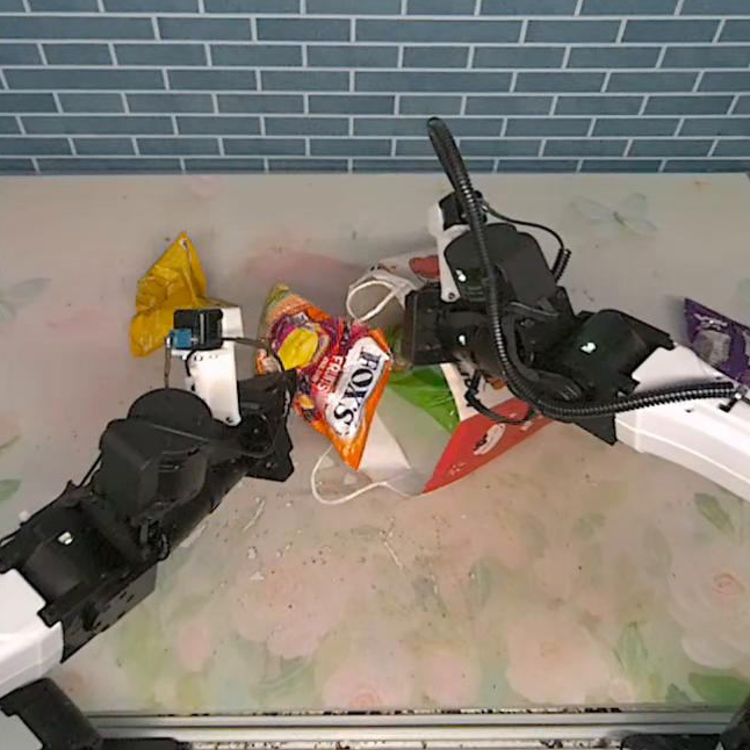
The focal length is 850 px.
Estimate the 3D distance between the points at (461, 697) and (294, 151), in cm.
75.2
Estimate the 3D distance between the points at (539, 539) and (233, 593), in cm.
32.4
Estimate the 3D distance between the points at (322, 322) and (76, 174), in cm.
63.5
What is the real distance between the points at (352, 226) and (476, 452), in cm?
43.3
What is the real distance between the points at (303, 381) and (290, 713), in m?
0.33
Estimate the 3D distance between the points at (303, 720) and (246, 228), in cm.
61.5
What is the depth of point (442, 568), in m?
0.88
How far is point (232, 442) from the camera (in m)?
0.66
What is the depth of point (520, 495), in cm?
93.8
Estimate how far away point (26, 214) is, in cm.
123.1
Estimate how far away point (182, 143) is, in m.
1.27
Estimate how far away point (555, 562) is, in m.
0.89
